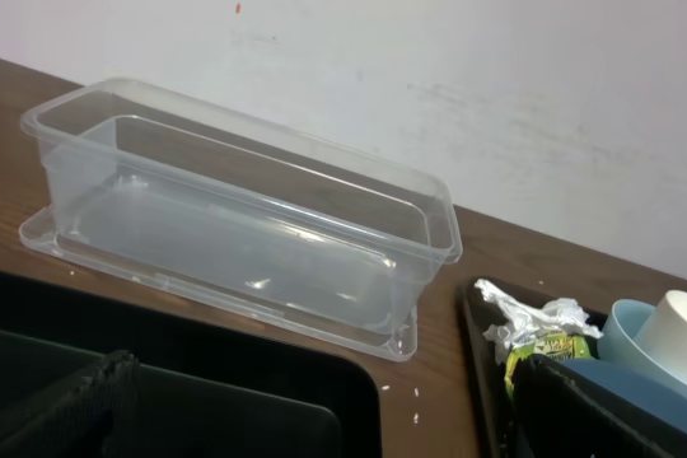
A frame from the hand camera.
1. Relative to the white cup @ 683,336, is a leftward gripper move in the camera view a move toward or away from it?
Away from.
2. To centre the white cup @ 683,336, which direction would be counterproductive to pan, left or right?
Left.
